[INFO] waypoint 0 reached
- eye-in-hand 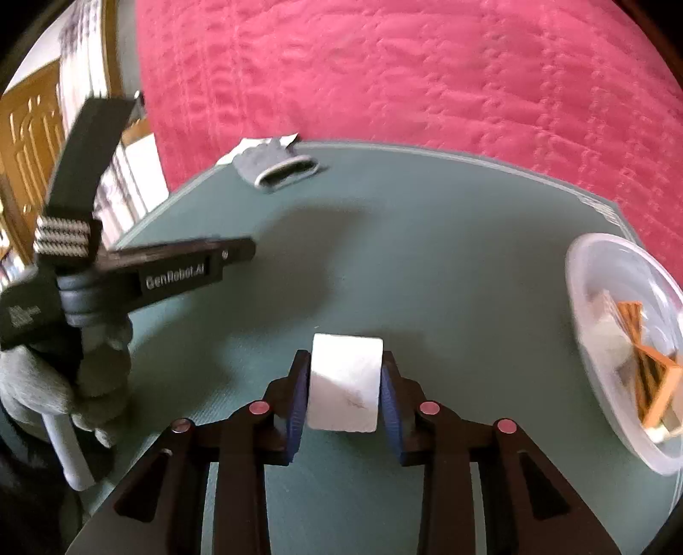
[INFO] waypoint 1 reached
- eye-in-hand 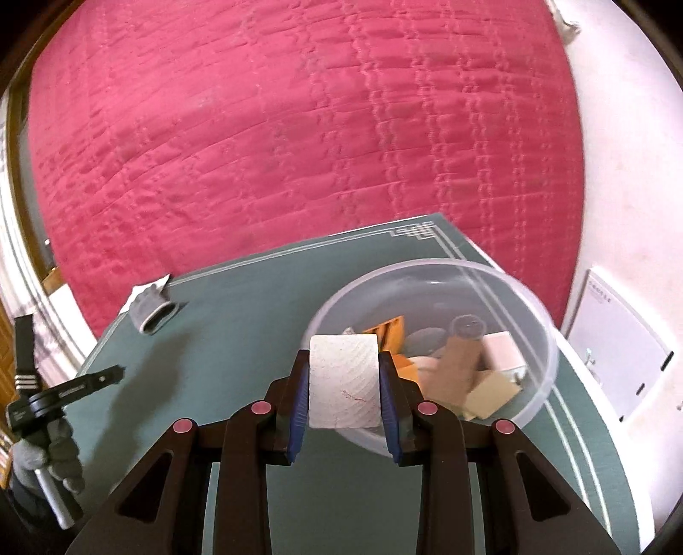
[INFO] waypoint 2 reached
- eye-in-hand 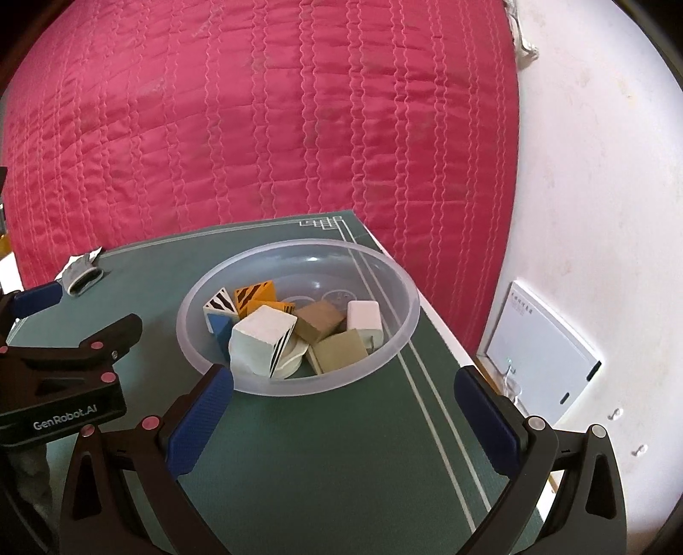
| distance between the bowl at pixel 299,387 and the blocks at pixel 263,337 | 0.04 m |
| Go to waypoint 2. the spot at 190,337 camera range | 0.18 m |
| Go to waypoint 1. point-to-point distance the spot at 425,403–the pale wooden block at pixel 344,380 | 0.04 m |
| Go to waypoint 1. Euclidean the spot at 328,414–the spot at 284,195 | 0.46 m |
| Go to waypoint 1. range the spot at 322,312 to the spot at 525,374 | 0.20 m |
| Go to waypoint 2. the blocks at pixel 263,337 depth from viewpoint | 0.15 m |
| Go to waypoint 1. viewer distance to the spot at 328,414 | 0.10 m |
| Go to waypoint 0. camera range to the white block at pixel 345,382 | 0.10 m |
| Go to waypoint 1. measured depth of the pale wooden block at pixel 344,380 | 0.10 m |
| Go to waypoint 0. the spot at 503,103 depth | 0.28 m |
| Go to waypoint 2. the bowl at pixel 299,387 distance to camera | 0.15 m |
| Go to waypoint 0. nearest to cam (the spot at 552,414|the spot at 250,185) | The spot at 552,414 |
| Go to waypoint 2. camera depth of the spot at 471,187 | 0.57 m |
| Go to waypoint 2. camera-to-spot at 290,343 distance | 0.19 m |
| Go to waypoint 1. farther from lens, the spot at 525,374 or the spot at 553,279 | The spot at 553,279 |
